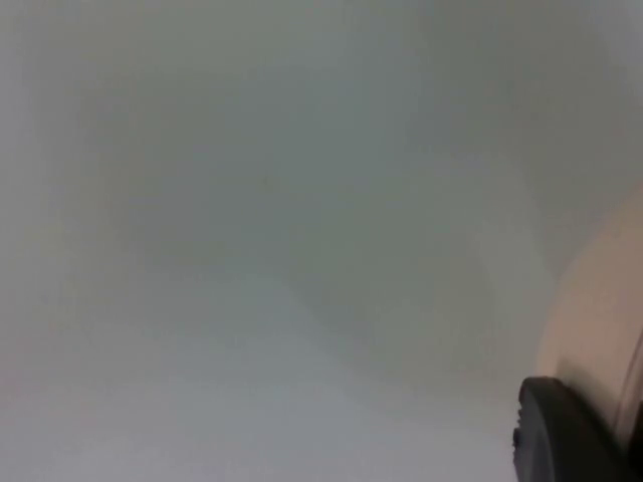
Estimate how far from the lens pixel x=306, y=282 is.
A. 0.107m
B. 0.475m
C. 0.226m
C
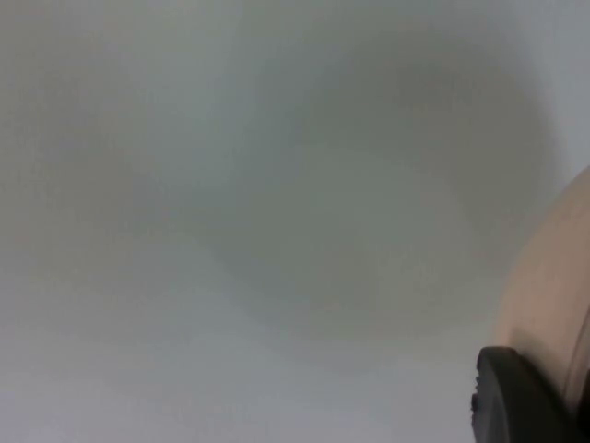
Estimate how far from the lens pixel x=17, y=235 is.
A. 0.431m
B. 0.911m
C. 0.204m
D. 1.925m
C
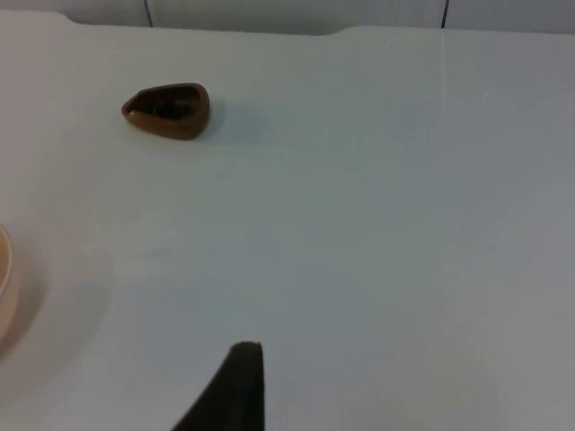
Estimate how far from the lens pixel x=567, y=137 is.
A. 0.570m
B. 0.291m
A
